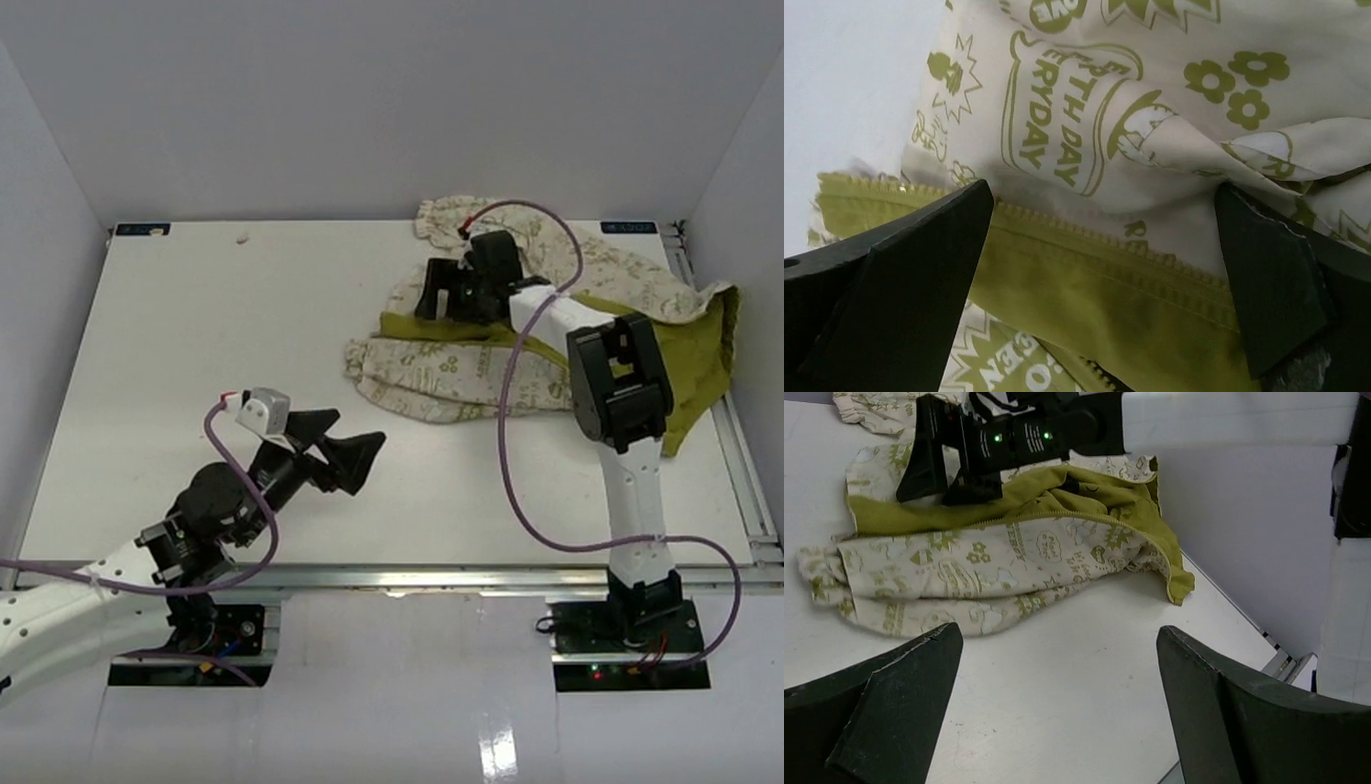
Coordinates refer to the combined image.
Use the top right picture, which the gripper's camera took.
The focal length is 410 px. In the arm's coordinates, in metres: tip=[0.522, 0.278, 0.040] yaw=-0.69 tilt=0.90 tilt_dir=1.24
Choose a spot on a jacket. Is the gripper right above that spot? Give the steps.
Jacket: pixel (1225, 4)
Going straight down, the gripper lands at: (1103, 191)
Offset right in the image ≈ 0.045 m
Offset up in the image ≈ 0.059 m
Image right, in the arm's axes = (cos(yaw), sin(yaw)) = (cos(-0.69), sin(-0.69)) = (0.771, -0.637)
Image up, in the arm's axes = (-sin(yaw), cos(yaw)) = (0.637, 0.771)
Move = offset right × image right + offset up × image up = 0.045 × (0.771, -0.637) + 0.059 × (0.637, 0.771) = (0.072, 0.017) m
New position = tip + move = (0.522, 0.278) + (0.072, 0.017) = (0.594, 0.295) m
Distance to move = √(0.072² + 0.017²) = 0.074 m
Lined up (within 0.02 m)? 0.074 ≥ 0.02, so no
